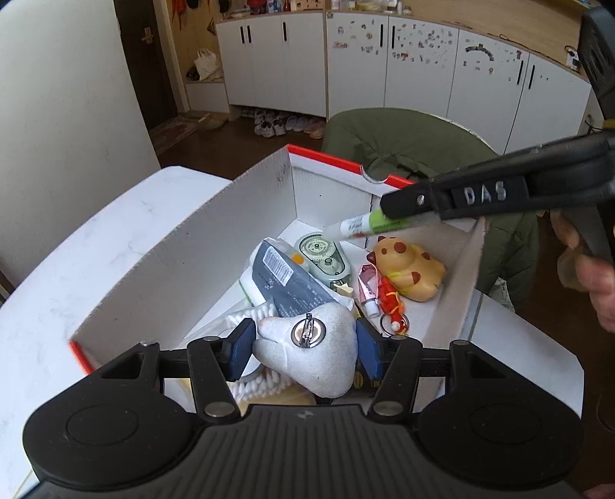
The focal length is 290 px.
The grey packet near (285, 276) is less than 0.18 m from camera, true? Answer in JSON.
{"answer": false}

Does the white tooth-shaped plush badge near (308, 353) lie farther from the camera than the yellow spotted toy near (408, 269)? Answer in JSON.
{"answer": false}

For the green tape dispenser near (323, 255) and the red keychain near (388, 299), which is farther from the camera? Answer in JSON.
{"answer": "green tape dispenser"}

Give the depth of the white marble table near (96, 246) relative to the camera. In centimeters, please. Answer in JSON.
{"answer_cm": 36.0}

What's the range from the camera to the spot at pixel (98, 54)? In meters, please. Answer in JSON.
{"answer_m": 0.657}

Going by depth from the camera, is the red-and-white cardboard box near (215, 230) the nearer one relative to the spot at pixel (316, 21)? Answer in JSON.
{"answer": true}

